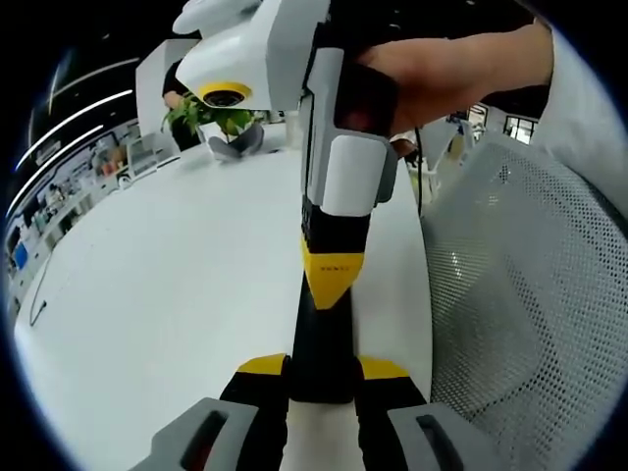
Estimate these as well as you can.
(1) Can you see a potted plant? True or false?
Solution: true
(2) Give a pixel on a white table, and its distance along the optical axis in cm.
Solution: <167, 285>, 16.9 cm
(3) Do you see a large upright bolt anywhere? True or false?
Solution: false
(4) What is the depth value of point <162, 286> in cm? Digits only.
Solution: 16.8
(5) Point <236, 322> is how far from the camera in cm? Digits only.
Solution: 14.5
